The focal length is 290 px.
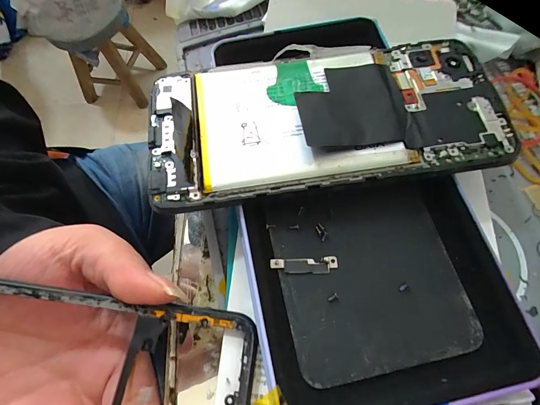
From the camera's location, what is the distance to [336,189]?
0.398 ft

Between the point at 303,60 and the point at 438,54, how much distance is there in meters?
0.07

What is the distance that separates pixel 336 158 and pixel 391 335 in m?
0.07

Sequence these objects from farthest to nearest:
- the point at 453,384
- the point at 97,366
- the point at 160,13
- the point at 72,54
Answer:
the point at 160,13
the point at 72,54
the point at 97,366
the point at 453,384

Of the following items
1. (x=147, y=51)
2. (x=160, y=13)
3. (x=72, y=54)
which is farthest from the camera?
(x=160, y=13)

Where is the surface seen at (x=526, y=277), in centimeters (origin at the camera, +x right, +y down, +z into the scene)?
(12.0, 3.5, 13.4)

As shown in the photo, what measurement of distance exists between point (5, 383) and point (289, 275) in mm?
139

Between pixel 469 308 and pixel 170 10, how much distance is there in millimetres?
245

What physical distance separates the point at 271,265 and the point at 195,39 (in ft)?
0.56

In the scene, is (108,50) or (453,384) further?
(108,50)

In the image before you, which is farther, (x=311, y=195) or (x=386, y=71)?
(x=386, y=71)

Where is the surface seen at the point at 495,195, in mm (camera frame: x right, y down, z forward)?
(118, -3, 150)

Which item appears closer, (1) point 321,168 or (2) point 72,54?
(1) point 321,168

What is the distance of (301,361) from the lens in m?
0.11

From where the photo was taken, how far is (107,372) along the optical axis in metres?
0.13

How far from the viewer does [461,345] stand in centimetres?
10.8

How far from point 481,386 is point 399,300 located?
0.04 m

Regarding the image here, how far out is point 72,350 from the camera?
139 mm

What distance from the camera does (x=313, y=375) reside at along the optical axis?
105 millimetres

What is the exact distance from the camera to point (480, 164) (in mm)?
124

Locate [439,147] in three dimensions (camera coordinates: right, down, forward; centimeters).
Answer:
(7.4, -2.4, 12.5)

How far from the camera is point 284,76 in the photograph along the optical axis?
0.14 meters

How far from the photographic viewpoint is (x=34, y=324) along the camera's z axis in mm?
133
